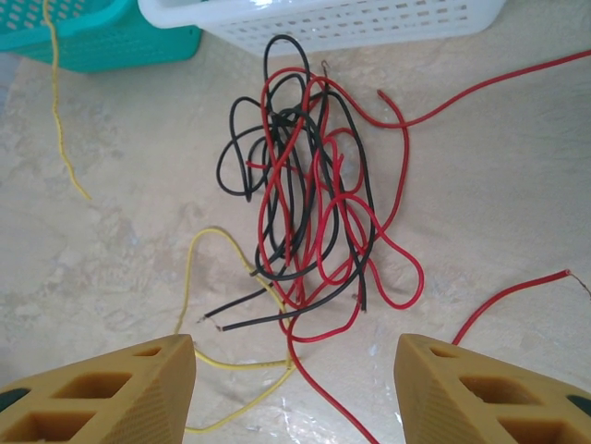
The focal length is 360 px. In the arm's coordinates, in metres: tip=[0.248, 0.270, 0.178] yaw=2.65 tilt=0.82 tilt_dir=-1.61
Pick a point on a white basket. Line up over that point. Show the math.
White basket: pixel (323, 25)
Spot straight below the gripper: (404, 328)
Offset right in the image ≈ -0.028 m
Offset up in the image ≈ 0.197 m
Image right, in the arm's axes = (cos(yaw), sin(yaw)) = (cos(2.65), sin(2.65)) = (-0.882, 0.472)
Image up, in the arm's axes = (-sin(yaw), cos(yaw)) = (-0.472, -0.882)
Move = offset right * image right + offset up * image up = -0.028 * (-0.882, 0.472) + 0.197 * (-0.472, -0.882) = (-0.068, -0.187) m
New position = tip + move = (0.248, 0.270) + (-0.068, -0.187) = (0.180, 0.083) m
Distance to move = sqrt((-0.068)^2 + (-0.187)^2) = 0.199 m
Lined up before moving (within 0.02 m)? 0.199 >= 0.02, so no
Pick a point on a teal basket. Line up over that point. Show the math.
Teal basket: pixel (124, 39)
Spot straight below the gripper: (404, 328)
Offset right in the image ≈ -0.210 m
Offset up in the image ≈ 0.244 m
Image right, in the arm's axes = (cos(yaw), sin(yaw)) = (cos(2.65), sin(2.65)) = (-0.882, 0.472)
Image up, in the arm's axes = (-sin(yaw), cos(yaw)) = (-0.472, -0.882)
Move = offset right * image right + offset up * image up = -0.210 * (-0.882, 0.472) + 0.244 * (-0.472, -0.882) = (0.070, -0.314) m
New position = tip + move = (0.248, 0.270) + (0.070, -0.314) = (0.318, -0.044) m
Distance to move = sqrt(0.070^2 + (-0.314)^2) = 0.322 m
Lined up before moving (within 0.02 m)? 0.322 >= 0.02, so no
